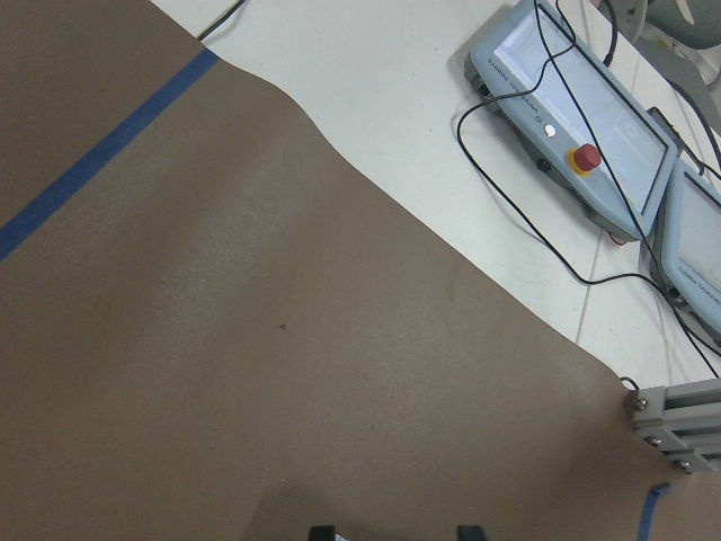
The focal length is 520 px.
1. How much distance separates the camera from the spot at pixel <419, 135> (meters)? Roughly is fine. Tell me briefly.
It's 0.53 m away.
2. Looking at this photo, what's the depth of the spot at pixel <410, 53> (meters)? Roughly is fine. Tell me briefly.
Depth: 0.57 m.
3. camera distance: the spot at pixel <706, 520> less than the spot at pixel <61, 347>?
no
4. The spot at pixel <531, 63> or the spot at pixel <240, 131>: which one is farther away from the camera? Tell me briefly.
Farther: the spot at pixel <531, 63>
